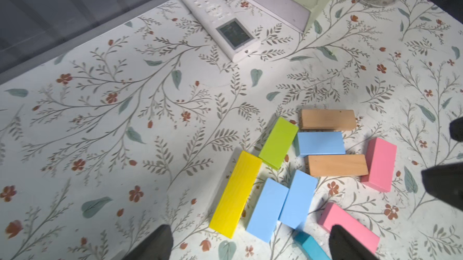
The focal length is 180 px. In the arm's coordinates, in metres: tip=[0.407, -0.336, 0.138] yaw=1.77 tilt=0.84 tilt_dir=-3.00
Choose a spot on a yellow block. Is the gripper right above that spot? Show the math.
Yellow block: at (224, 219)
Going straight down, the gripper lands at: (242, 218)
Error right in the image ≈ -0.020 m
Error up in the image ≈ 0.000 m
Image right, in the arm's axes = (cos(yaw), sin(yaw)) = (cos(1.77), sin(1.77)) = (-0.198, 0.980)
Image up, in the arm's axes = (-sin(yaw), cos(yaw)) = (-0.980, -0.198)
Move = error right × image right + error up × image up = -0.020 × (-0.198, 0.980) + 0.000 × (-0.980, -0.198) = (0.004, -0.020) m
Goal = tip + move = (0.407, -0.336) + (0.004, -0.020) = (0.411, -0.356) m
Length of the move = √(0.004² + (-0.020)²) = 0.02040 m
Lined up (within 0.02 m)? 0.02040 ≥ 0.02, so no
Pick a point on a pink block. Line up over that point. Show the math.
Pink block: at (334, 216)
Going straight down, the gripper lands at: (242, 218)
Error right in the image ≈ 0.105 m
Error up in the image ≈ 0.003 m
Image right, in the arm's axes = (cos(yaw), sin(yaw)) = (cos(1.77), sin(1.77)) = (-0.198, 0.980)
Image up, in the arm's axes = (-sin(yaw), cos(yaw)) = (-0.980, -0.198)
Move = error right × image right + error up × image up = 0.105 × (-0.198, 0.980) + 0.003 × (-0.980, -0.198) = (-0.024, 0.102) m
Goal = tip + move = (0.407, -0.336) + (-0.024, 0.102) = (0.383, -0.234) m
Length of the move = √((-0.024)² + 0.102²) = 0.105 m
Lined up already (within 0.02 m)? 0.105 ≥ 0.02, so no
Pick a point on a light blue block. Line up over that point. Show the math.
Light blue block: at (261, 227)
Going straight down, the gripper lands at: (242, 218)
Error right in the image ≈ 0.020 m
Error up in the image ≈ -0.007 m
Image right, in the arm's axes = (cos(yaw), sin(yaw)) = (cos(1.77), sin(1.77)) = (-0.198, 0.980)
Image up, in the arm's axes = (-sin(yaw), cos(yaw)) = (-0.980, -0.198)
Move = error right × image right + error up × image up = 0.020 × (-0.198, 0.980) + (-0.007) × (-0.980, -0.198) = (0.003, 0.021) m
Goal = tip + move = (0.407, -0.336) + (0.003, 0.021) = (0.410, -0.315) m
Length of the move = √(0.003² + 0.021²) = 0.021 m
Lined up already (within 0.02 m)? 0.021 ≥ 0.02, so no
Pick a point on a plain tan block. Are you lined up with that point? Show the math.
Plain tan block: at (321, 165)
Going straight down, the gripper lands at: (242, 218)
Error right in the image ≈ 0.099 m
Error up in the image ≈ 0.059 m
Image right, in the arm's axes = (cos(yaw), sin(yaw)) = (cos(1.77), sin(1.77)) = (-0.198, 0.980)
Image up, in the arm's axes = (-sin(yaw), cos(yaw)) = (-0.980, -0.198)
Move = error right × image right + error up × image up = 0.099 × (-0.198, 0.980) + 0.059 × (-0.980, -0.198) = (-0.077, 0.085) m
Goal = tip + move = (0.407, -0.336) + (-0.077, 0.085) = (0.330, -0.251) m
Length of the move = √((-0.077)² + 0.085²) = 0.115 m
Lined up (within 0.02 m)? 0.115 ≥ 0.02, so no
